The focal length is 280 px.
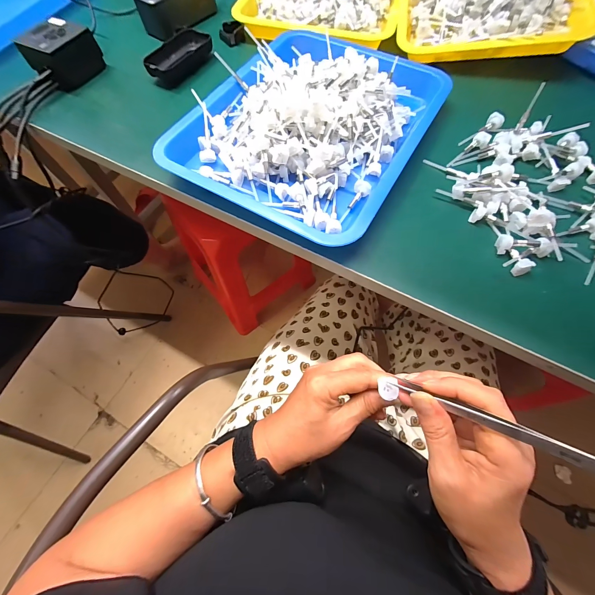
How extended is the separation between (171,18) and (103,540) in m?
0.704

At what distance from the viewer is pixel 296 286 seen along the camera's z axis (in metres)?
1.032

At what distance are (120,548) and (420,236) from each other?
0.408 m

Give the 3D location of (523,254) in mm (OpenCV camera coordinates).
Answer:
(228, -43, 282)

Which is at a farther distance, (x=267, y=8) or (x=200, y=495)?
(x=267, y=8)

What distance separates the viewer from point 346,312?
20.55 inches

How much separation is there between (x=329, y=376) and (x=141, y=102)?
18.23 inches

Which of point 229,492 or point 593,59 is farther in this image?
point 593,59

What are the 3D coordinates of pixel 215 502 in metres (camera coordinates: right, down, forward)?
(-0.072, 0.179, 0.244)

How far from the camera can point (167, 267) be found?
3.442 feet

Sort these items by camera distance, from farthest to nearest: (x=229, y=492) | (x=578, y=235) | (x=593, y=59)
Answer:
(x=593, y=59) > (x=578, y=235) > (x=229, y=492)

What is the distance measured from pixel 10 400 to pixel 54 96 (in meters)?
1.072

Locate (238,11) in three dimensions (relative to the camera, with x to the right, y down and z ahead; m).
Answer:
(-0.096, -0.464, 0.453)

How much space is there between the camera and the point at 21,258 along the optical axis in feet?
1.972

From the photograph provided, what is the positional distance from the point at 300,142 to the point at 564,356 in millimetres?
330

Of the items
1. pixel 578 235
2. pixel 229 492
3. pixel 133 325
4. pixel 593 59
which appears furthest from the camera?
pixel 133 325

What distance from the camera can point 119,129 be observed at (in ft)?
1.273

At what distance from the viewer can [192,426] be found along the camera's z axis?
0.951 meters

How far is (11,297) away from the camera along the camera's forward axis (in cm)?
63.1

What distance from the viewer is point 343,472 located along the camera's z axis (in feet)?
0.996

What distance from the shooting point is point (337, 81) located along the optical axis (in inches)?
13.01

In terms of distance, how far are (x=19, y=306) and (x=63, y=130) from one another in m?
0.405

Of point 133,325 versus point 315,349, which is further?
point 133,325
